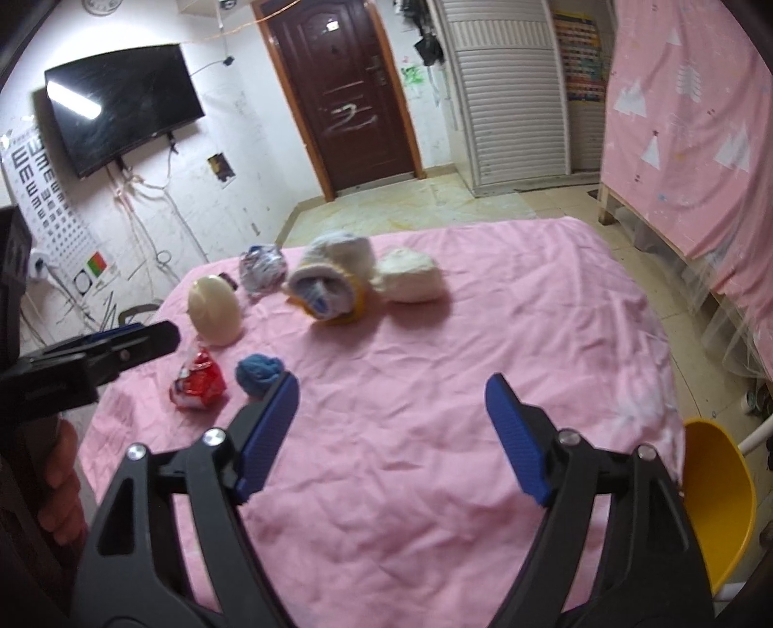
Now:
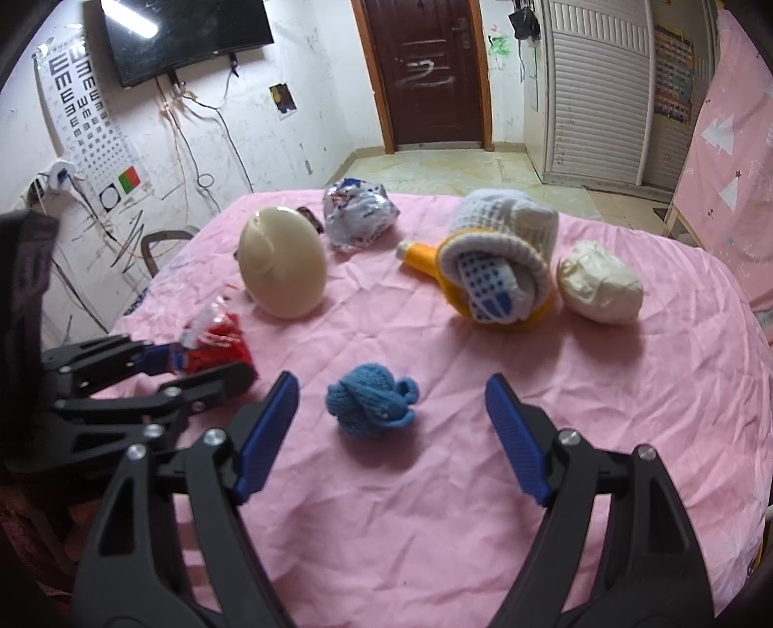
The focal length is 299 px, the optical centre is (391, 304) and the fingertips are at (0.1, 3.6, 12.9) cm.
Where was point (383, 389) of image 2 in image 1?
[257, 362]
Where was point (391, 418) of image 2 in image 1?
[263, 377]
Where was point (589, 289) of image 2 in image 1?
[381, 281]
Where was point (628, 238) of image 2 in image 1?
[458, 233]
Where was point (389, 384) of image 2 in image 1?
[262, 360]
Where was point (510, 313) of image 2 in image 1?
[328, 309]
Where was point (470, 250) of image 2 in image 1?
[300, 279]
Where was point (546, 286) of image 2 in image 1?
[351, 288]
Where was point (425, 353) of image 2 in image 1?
[295, 346]
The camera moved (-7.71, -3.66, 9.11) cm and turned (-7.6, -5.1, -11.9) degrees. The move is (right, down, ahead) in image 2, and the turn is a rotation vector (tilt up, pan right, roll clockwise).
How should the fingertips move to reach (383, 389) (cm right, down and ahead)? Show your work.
Match in image 1: (257, 362)
Lens distortion: too large to triangulate
Depth by eye ≈ 11.5 cm
Right of the camera = (x - centre x) * depth / focal length = (383 - 391) * 11.5 / 299 = -0.3 cm
Down from the camera = (y - centre y) * depth / focal length = (389 - 304) * 11.5 / 299 = 3.3 cm
Offset = (right, down, depth) - fingertips = (-0.3, 3.3, 11.5) - (0.1, 3.6, 12.9) = (-0.4, -0.3, -1.4) cm
If I closed now, would that point be between the fingertips? yes
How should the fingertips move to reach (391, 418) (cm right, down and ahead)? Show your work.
Match in image 1: (263, 377)
Lens distortion: small
Corrected for the turn = (263, 377) rotated by (7.6, 5.1, 11.9) degrees = (288, 311)
Shift in y = 311 - 418 = -107 px
Pixels from centre = 311 - 304 = 7 px
Depth = (focal length * move down - pixels from centre * move ahead) / shift = (299 * (-3.66) - 7 * 9.11) / (-107) = (-1094.34 - 63.77) / (-107) = -1158.11 / (-107) = 10.8 cm
Right of the camera ≈ 0.0 cm
Down from the camera ≈ 4.3 cm
Offset = (right, down, depth) - fingertips = (0.0, 4.3, 10.8) - (0.1, 3.6, 12.9) = (-0.1, 0.7, -2.1) cm
If I closed now, would that point be between the fingertips? yes
